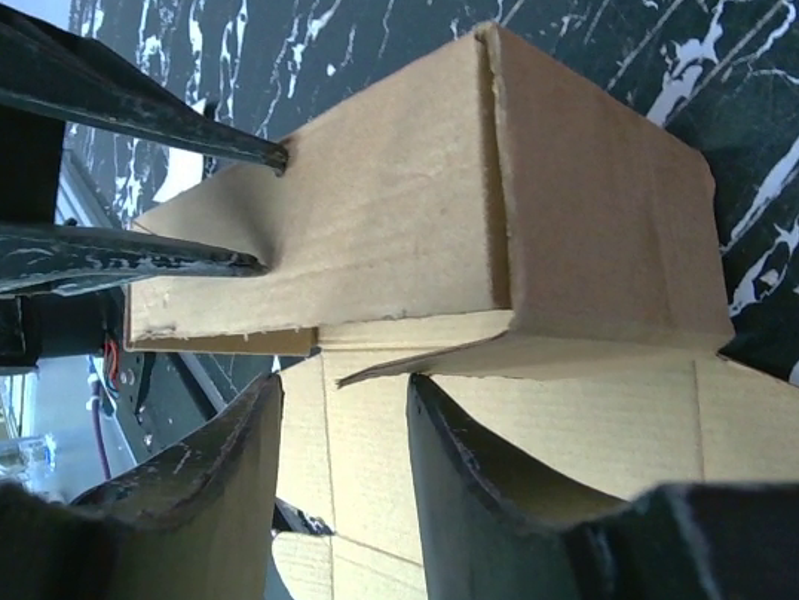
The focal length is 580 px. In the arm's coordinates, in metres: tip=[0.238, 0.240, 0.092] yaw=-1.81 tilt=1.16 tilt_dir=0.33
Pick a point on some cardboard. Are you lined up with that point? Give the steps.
Cardboard: pixel (511, 189)
Where the gripper would land if lowered vertically: (515, 372)
Error right in the picture ≈ 0.059 m
Error up in the picture ≈ 0.039 m
Picture right, in the arm's axes = (cos(yaw), sin(yaw)) = (cos(-1.81), sin(-1.81)) = (-0.237, -0.972)
Picture up, in the arm's axes = (-sin(yaw), cos(yaw)) = (0.972, -0.237)
Move = error right × picture right + error up × picture up = 0.059 × (-0.237, -0.972) + 0.039 × (0.972, -0.237) = (0.024, -0.067) m
Goal = tip + move = (0.238, 0.240) + (0.024, -0.067) = (0.262, 0.173) m
Length of the move = √(0.024² + (-0.067)²) = 0.071 m
Lined up (within 0.02 m)? 0.071 ≥ 0.02, so no
